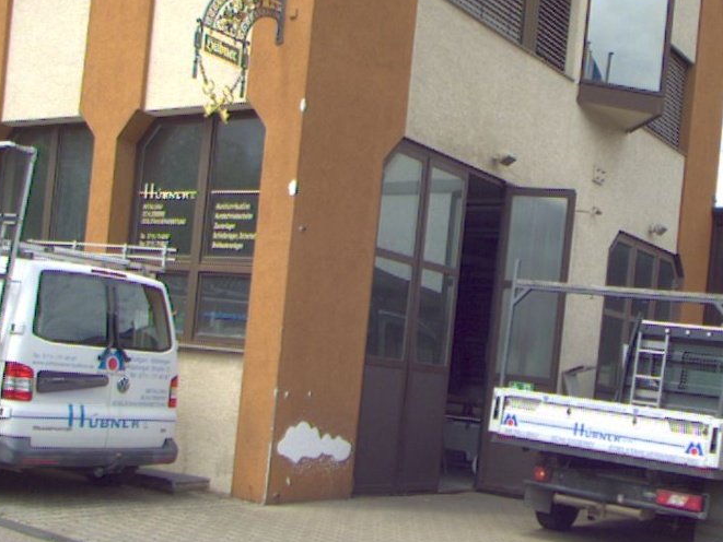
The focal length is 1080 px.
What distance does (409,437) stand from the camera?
11844mm

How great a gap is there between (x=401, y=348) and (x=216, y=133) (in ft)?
9.40

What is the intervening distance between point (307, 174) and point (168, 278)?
2.13 metres

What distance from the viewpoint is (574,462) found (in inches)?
386

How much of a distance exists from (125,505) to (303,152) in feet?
11.4

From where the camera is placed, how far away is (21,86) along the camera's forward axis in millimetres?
12979

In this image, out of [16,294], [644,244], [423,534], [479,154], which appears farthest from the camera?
[644,244]

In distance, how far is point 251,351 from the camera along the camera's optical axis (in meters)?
10.2

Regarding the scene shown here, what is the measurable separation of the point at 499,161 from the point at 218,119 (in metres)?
3.55

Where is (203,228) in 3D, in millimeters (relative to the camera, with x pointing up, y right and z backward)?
(393, -1577, -11162)

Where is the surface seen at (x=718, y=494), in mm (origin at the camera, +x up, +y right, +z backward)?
(-1901, 3171, -9281)

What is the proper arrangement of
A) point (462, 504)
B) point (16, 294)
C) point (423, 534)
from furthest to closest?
point (462, 504) → point (423, 534) → point (16, 294)

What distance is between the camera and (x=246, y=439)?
10105mm

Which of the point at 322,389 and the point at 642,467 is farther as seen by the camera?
the point at 322,389

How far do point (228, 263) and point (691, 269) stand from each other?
9.96 m

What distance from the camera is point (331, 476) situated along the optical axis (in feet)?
34.6

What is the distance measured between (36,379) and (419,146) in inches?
195

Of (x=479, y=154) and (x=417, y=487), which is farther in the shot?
(x=479, y=154)

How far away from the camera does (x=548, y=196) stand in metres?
13.1

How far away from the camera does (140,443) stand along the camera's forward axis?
30.6 feet

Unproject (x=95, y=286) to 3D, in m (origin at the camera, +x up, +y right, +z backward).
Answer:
(-0.16, -2.51, -10.49)

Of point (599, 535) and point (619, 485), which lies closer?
point (619, 485)

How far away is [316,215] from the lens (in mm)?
10292
